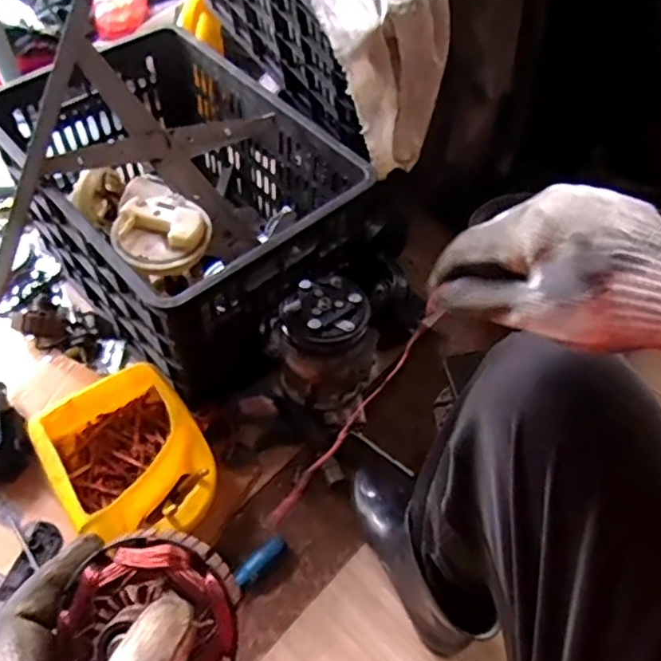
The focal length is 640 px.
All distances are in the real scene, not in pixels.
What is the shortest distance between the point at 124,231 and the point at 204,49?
0.374 m

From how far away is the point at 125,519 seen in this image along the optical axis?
2.433ft

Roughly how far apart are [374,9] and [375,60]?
0.193 feet

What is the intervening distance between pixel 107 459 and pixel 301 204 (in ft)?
1.557

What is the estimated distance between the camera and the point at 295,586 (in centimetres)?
80.9

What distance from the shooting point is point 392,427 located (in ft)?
3.327

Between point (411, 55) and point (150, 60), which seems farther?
point (150, 60)

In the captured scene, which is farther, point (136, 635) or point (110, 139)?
point (110, 139)

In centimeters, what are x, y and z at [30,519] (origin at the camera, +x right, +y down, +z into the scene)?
(-38.5, 24.2, 83.3)

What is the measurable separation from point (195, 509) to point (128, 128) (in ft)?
1.613

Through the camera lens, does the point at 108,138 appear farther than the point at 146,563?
Yes

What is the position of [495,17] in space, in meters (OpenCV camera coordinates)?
(0.218, -0.413, 0.834)

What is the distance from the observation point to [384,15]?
2.509ft

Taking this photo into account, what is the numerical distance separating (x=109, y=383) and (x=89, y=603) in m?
0.626

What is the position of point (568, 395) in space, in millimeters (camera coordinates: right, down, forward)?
(144, 39, 390)

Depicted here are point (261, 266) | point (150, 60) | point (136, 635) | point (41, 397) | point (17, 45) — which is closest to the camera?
point (136, 635)

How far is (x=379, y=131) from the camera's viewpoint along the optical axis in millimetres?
866

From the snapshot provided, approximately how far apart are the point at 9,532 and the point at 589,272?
2.617 feet

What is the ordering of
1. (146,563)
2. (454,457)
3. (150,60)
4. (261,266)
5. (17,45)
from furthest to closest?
1. (17,45)
2. (150,60)
3. (261,266)
4. (454,457)
5. (146,563)

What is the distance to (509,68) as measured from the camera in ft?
3.084

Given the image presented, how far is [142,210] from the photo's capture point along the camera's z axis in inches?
31.47

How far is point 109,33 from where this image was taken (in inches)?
50.22

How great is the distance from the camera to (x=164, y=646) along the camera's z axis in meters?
0.239
